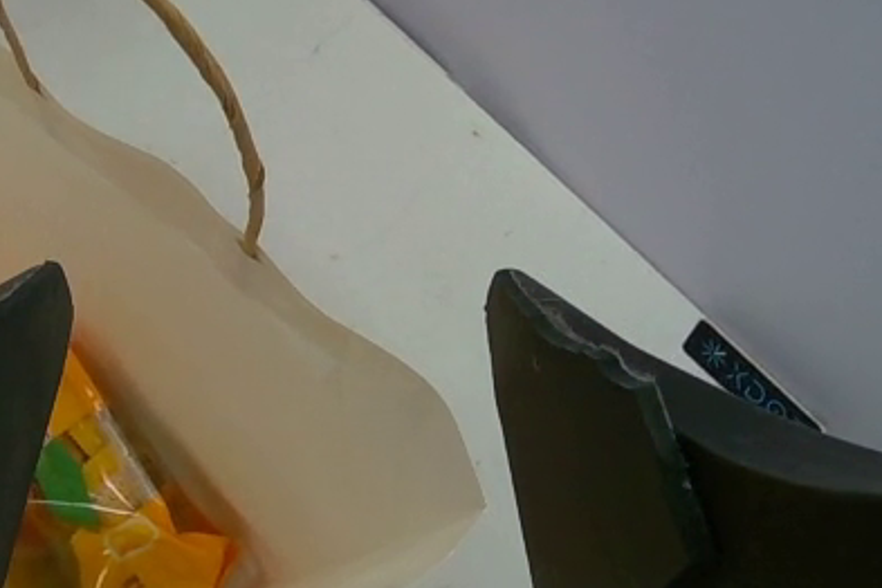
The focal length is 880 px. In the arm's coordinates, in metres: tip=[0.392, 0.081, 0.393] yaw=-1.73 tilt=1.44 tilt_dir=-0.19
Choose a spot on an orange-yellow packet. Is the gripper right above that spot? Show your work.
Orange-yellow packet: pixel (102, 573)
Where the gripper would land: (125, 566)
Error right in the picture ≈ -0.011 m
Error up in the picture ≈ -0.004 m
Picture right, in the arm's axes = (cos(yaw), sin(yaw)) = (cos(-1.73), sin(-1.73)) = (-0.159, -0.987)
Picture up, in the arm's axes = (-sin(yaw), cos(yaw)) = (0.987, -0.159)
Move = error right × picture right + error up × picture up = -0.011 × (-0.159, -0.987) + (-0.004) × (0.987, -0.159) = (-0.002, 0.011) m
Goal = tip + move = (0.392, 0.081) + (-0.002, 0.011) = (0.390, 0.092) m
Distance to move = √((-0.002)² + 0.011²) = 0.011 m
Lined up (within 0.02 m)? 0.011 < 0.02, so yes
